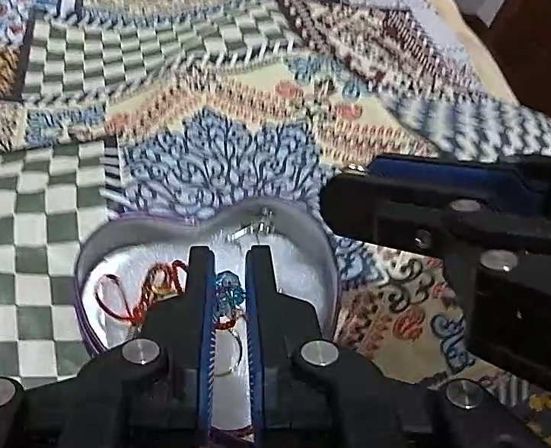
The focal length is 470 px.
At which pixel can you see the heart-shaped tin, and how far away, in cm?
(294, 220), 18.9 cm

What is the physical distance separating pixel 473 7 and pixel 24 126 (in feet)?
7.230

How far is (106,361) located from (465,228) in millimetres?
76

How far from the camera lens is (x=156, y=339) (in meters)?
0.088

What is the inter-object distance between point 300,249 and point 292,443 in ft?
0.390

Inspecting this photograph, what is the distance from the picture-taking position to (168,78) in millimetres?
267

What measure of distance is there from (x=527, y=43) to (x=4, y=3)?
2058 millimetres

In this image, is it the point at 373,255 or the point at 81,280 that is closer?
the point at 81,280

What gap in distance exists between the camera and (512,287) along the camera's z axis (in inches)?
2.82

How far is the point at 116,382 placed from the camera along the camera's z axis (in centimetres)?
7.2

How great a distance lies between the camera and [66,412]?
0.214ft

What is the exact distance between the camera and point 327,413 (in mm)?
74

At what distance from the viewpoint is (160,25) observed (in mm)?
356

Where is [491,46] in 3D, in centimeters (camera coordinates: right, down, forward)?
(104.0, -79.1, 192.8)

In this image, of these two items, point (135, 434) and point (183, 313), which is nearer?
point (135, 434)

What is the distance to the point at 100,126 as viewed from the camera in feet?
0.822

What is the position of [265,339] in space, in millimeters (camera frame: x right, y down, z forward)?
(-2, 23, 89)

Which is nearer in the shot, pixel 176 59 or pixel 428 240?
pixel 428 240
